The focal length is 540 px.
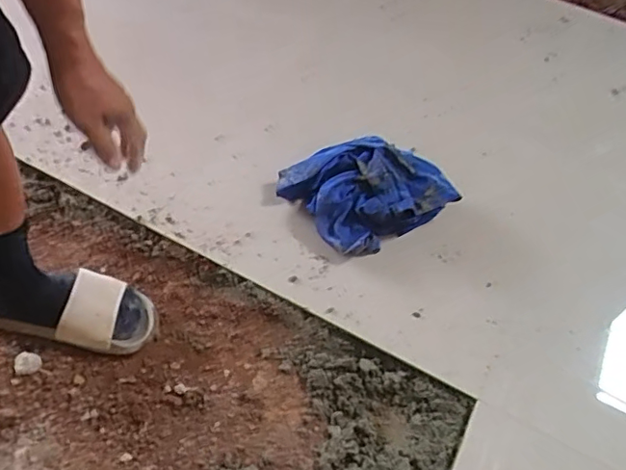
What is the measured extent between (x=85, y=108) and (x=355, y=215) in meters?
0.505

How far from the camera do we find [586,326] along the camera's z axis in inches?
33.70

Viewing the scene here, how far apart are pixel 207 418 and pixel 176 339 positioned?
14.4 centimetres

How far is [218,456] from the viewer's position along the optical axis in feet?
2.429

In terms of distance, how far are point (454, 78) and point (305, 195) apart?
28.15 inches

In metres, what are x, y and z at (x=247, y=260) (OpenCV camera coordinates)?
(-0.110, 0.042, 0.901)

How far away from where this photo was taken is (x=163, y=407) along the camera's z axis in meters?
0.776

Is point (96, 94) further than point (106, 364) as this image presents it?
No

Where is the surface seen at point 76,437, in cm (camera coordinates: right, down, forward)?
(-32.6, 27.9, 74.6)

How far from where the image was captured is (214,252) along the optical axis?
0.900 metres

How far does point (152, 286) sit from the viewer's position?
0.895 metres

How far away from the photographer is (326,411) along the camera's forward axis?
0.783 meters

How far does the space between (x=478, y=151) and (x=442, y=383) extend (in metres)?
0.821

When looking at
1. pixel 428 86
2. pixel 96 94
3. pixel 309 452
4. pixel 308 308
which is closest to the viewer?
pixel 96 94

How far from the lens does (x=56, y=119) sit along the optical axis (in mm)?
1024

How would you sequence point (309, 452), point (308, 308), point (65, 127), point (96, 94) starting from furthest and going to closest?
1. point (65, 127)
2. point (308, 308)
3. point (309, 452)
4. point (96, 94)

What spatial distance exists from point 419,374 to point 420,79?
3.007 ft

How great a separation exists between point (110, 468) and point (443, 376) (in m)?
0.482

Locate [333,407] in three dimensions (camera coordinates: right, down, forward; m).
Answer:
(0.030, 0.251, 0.788)

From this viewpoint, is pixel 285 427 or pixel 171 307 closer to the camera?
pixel 285 427

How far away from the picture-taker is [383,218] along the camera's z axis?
907 mm

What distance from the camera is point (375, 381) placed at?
2.666ft

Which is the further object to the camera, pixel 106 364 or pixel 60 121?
pixel 60 121
